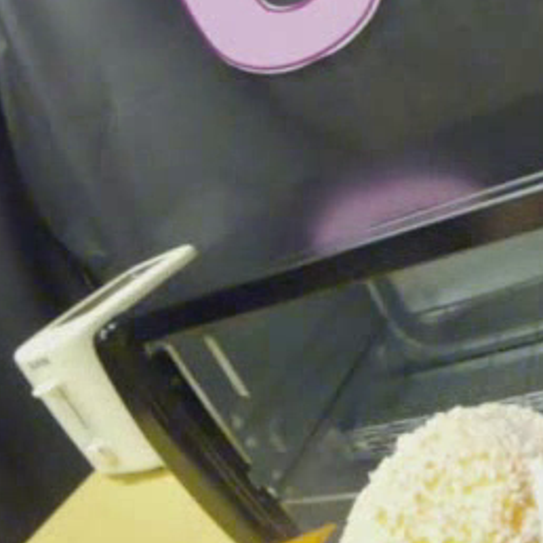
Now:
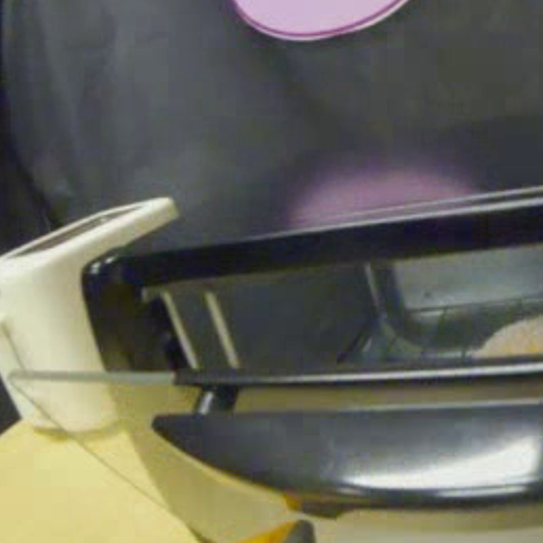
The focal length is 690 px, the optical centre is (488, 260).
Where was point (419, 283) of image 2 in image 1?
[421, 286]
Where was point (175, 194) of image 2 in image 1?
[198, 239]
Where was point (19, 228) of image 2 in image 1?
[63, 295]
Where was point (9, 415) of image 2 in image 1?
[83, 468]
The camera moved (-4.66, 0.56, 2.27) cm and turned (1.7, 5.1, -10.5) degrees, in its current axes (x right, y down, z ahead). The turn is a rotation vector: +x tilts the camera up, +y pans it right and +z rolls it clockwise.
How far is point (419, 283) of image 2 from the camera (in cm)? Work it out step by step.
Same point in image 1: (421, 286)
Lens distortion: small
With the camera's turn undone = (421, 286) rotated by (-1.7, -5.1, 10.5) degrees = (353, 288)
Parallax in x = 353 - 419 = -66 px
Pixels from centre = 353 - 488 = -135 px
Depth = (focal length * move right - pixels from centre * move ahead) / parallax = (690 * (-4.66) - (-135) * 2.27) / (-66) = (-3215.4 - (-306.45)) / (-66) = -2908.95 / (-66) = 44.1 cm
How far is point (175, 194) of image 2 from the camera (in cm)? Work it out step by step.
Same point in image 1: (198, 239)
Lens distortion: too large to triangulate
Estimated depth: about 77.6 cm
